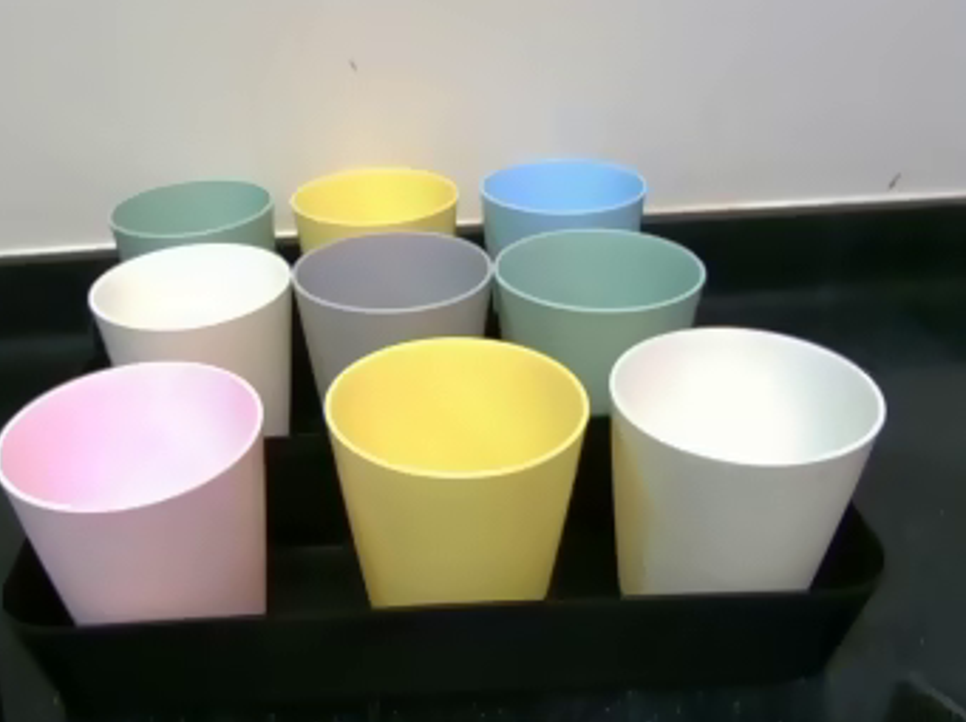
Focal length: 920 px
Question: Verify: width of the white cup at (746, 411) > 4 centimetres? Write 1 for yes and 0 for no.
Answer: 1

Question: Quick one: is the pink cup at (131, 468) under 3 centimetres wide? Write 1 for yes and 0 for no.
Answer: 0

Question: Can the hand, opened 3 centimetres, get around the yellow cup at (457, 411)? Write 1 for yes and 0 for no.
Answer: 0

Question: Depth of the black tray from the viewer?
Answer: 26.7 centimetres.

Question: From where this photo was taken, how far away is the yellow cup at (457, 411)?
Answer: 29.8 centimetres.

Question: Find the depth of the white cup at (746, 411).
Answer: 29.3 centimetres.

